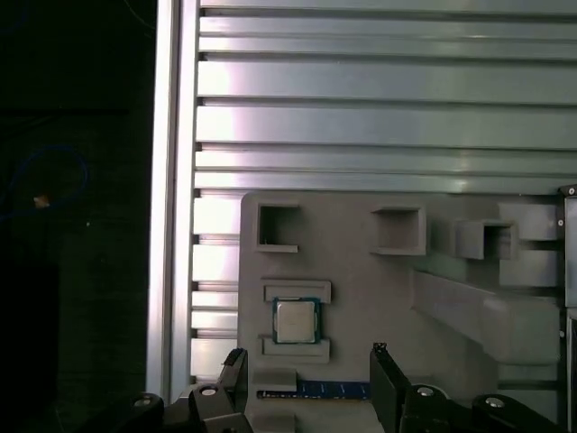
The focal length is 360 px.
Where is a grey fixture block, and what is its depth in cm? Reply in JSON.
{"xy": [275, 288], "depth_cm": 28.7}
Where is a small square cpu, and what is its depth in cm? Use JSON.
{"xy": [295, 315], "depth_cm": 28.2}
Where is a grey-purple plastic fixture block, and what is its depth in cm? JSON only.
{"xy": [481, 239], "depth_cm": 25.6}
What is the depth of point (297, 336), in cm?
28.2
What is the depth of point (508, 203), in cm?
30.6
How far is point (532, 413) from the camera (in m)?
0.094
